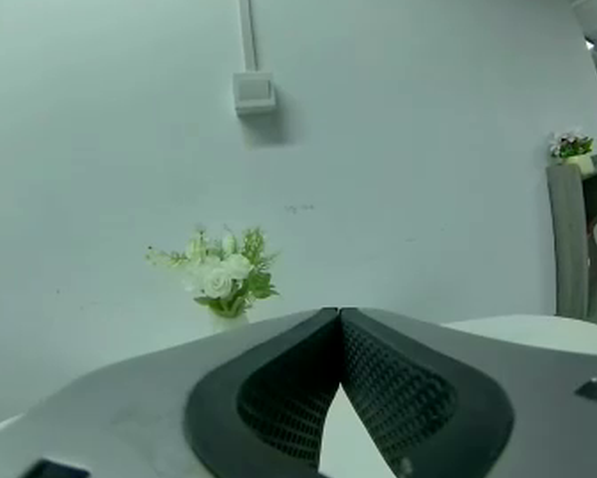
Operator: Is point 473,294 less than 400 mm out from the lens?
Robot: no
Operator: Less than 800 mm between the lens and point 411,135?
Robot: yes
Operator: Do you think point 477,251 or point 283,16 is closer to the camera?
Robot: point 283,16
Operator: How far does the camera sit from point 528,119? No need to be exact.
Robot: ~691 mm
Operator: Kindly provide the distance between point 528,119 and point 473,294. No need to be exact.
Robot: ~656 mm
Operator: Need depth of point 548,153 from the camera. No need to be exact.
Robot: ~726 mm
